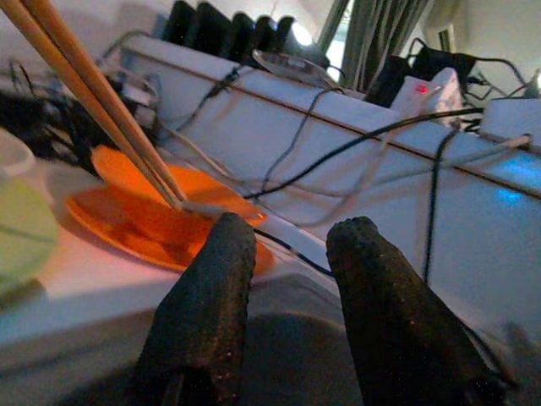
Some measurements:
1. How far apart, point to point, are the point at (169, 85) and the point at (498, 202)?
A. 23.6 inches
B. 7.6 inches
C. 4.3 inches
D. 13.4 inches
A.
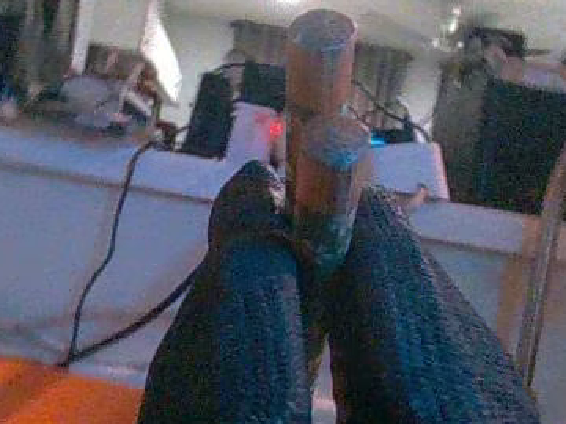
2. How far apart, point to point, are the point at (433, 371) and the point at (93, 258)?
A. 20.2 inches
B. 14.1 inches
A.
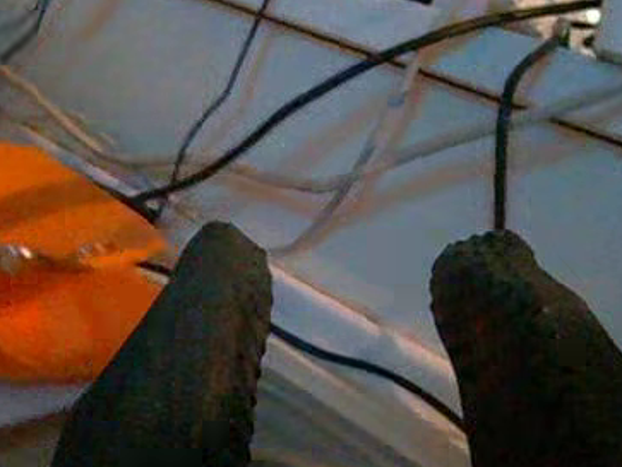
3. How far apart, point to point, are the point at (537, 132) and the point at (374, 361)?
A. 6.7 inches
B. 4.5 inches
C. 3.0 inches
A.
